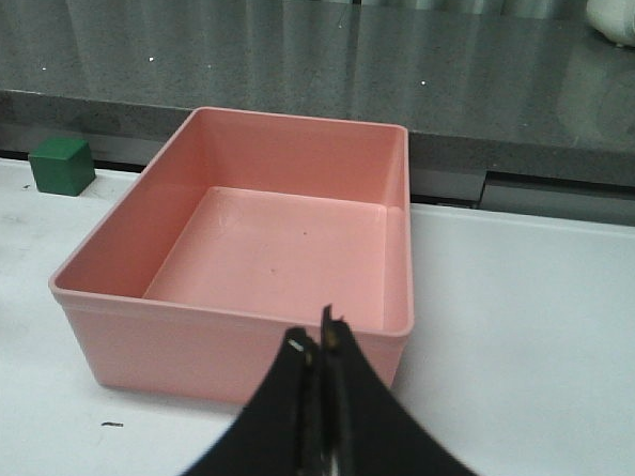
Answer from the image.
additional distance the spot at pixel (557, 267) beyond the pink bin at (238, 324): 21.8 centimetres
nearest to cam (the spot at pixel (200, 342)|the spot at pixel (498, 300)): The spot at pixel (200, 342)
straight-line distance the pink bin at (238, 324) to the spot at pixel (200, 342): 3.5 centimetres
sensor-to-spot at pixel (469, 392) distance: 41.9 centimetres
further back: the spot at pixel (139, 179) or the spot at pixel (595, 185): The spot at pixel (595, 185)
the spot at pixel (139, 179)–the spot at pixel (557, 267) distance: 42.2 centimetres
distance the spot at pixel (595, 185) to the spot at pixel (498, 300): 22.1 centimetres
